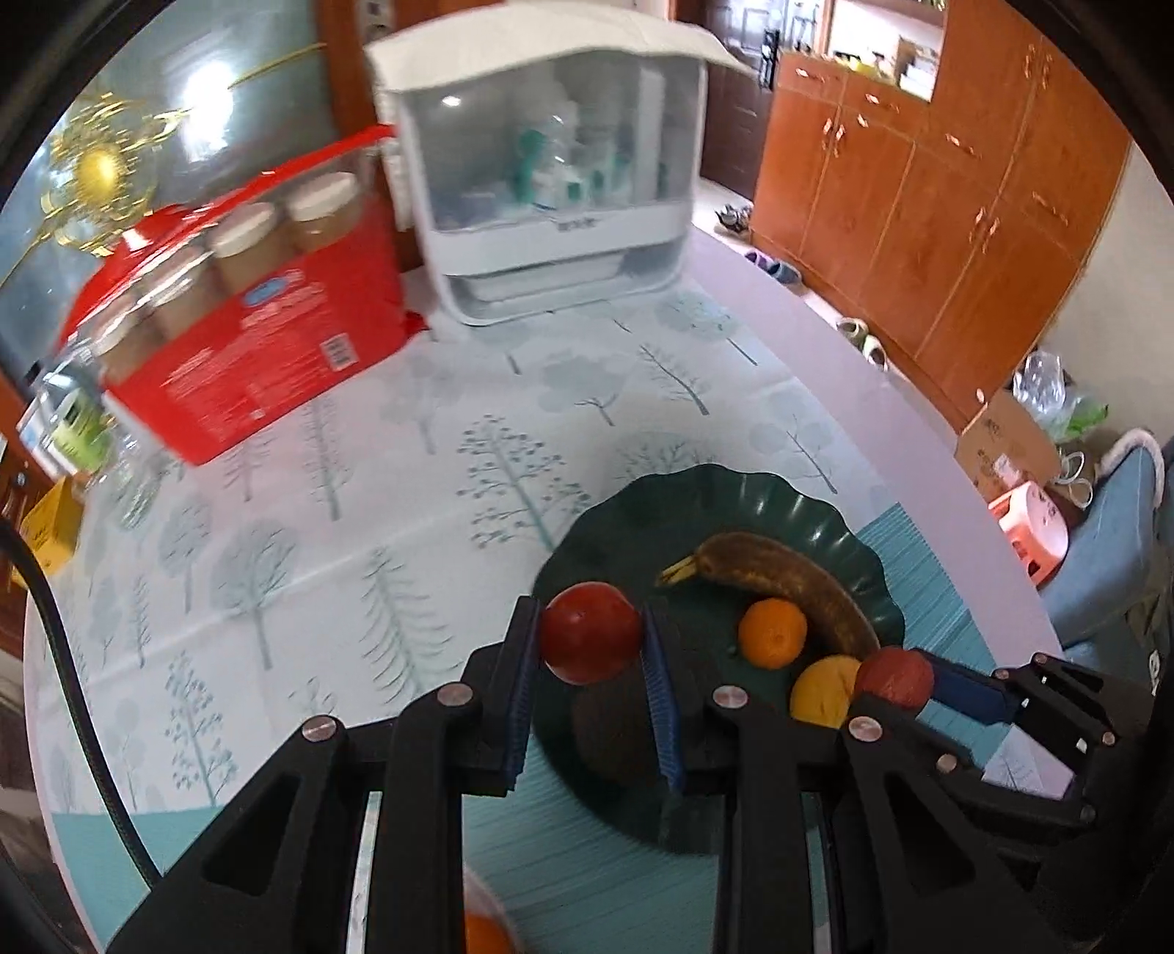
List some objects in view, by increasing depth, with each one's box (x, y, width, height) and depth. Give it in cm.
1. dark green plate: [533, 465, 372, 388], 18.8 cm
2. yellow fruit: [790, 655, 71, 74], 19.7 cm
3. small orange fruit: [738, 598, 69, 72], 22.4 cm
4. brown banana: [658, 532, 222, 128], 24.9 cm
5. wooden cabinet: [801, 110, 112, 189], 106.9 cm
6. wooden cabinet: [751, 90, 87, 162], 153.0 cm

